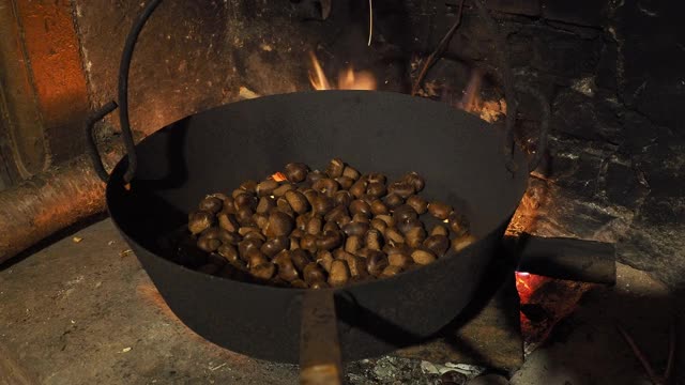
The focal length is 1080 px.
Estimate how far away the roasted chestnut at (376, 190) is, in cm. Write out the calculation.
Opposite edges: (367, 190), (386, 190)
Physical span: about 2.3 cm
Span in pixels = 386 - 367 = 19 px
Depth = focal length * physical span / span in pixels = 1080 * 2.3 / 19 = 130.7 cm
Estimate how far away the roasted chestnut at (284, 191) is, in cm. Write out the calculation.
Opposite edges: (274, 195), (291, 184)
Physical span: about 2.4 cm
Span in pixels = sqrt((291 - 274)^2 + (195 - 184)^2) = 20 px
Depth = focal length * physical span / span in pixels = 1080 * 2.4 / 20 = 129.6 cm
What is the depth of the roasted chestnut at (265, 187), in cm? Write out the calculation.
Opposite edges: (256, 187), (277, 187)
Physical span: about 2.5 cm
Span in pixels = 277 - 256 = 21 px
Depth = focal length * physical span / span in pixels = 1080 * 2.5 / 21 = 128.6 cm
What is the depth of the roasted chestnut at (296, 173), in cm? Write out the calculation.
Opposite edges: (283, 172), (308, 172)
Physical span: about 2.9 cm
Span in pixels = 308 - 283 = 25 px
Depth = focal length * physical span / span in pixels = 1080 * 2.9 / 25 = 125.3 cm
